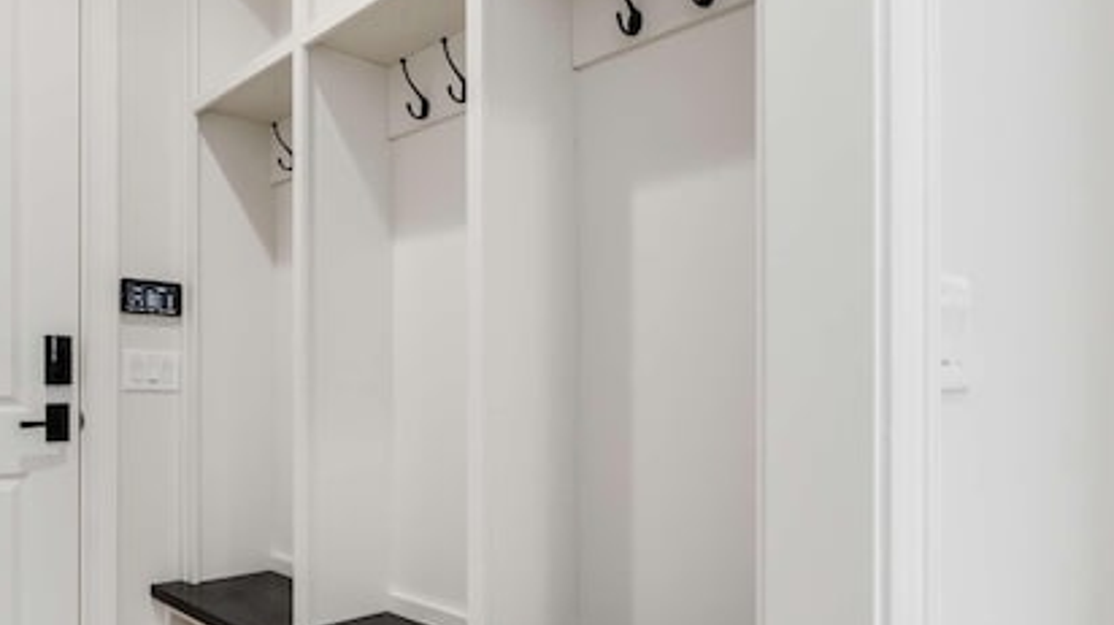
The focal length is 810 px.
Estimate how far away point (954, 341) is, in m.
0.965
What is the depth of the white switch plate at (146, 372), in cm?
244.4
